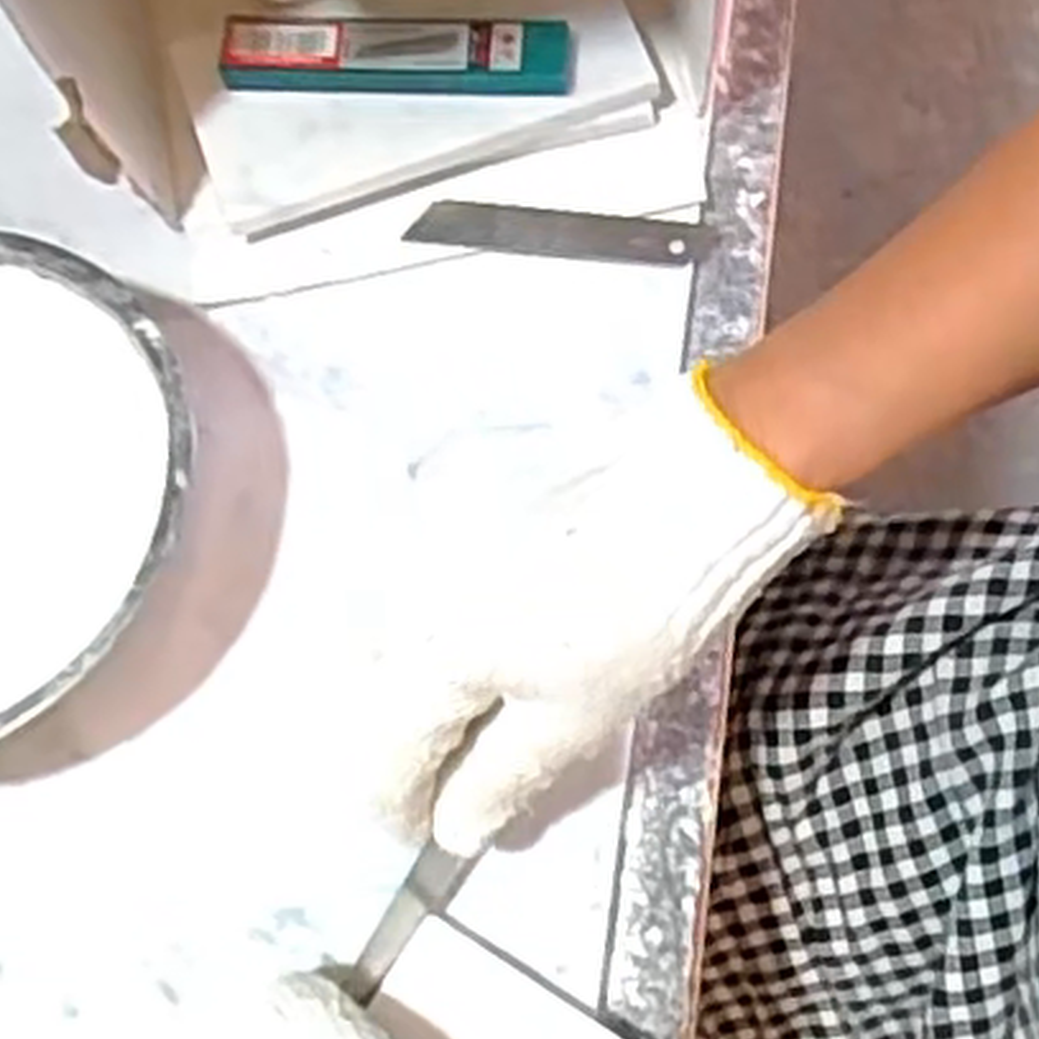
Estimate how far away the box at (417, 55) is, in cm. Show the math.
Edges: (219, 53), (574, 59)
Actual span ~ 11.7 cm
Span in pixels = sqrt((574 - 219)**2 + (59 - 53)**2) = 355 px
Focal length ~ 1440 px
Distance = focal length * actual span / span in pixels = 1440 * 11.7 / 355 = 47.5 cm
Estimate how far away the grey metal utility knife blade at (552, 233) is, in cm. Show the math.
Edges: (415, 221), (701, 247)
Actual span ~ 9.7 cm
Span in pixels = sqrt((701 - 415)**2 + (247 - 221)**2) = 287 px
Distance = focal length * actual span / span in pixels = 1440 * 9.7 / 287 = 48.7 cm
